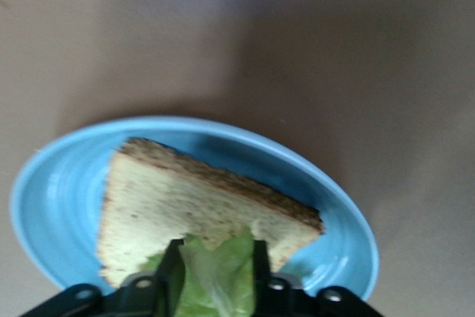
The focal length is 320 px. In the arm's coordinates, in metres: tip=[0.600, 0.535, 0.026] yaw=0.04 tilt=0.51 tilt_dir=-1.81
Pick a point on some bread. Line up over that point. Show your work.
Bread: pixel (180, 207)
Spot straight below the gripper: (219, 259)
Offset right in the picture ≈ -0.019 m
Offset up in the picture ≈ 0.030 m
Picture right, in the arm's axes = (cos(yaw), sin(yaw)) = (cos(0.04), sin(0.04)) = (0.999, 0.040)
Picture up, in the arm's axes = (-sin(yaw), cos(yaw)) = (-0.040, 0.999)
Move = offset right × picture right + offset up × picture up = -0.019 × (0.999, 0.040) + 0.030 × (-0.040, 0.999) = (-0.020, 0.029) m
Goal = tip + move = (0.600, 0.535) + (-0.020, 0.029) = (0.580, 0.564) m
Length of the move = √((-0.020)² + 0.029²) = 0.035 m
Lined up before the move (within 0.02 m)? 0.035 ≥ 0.02, so no
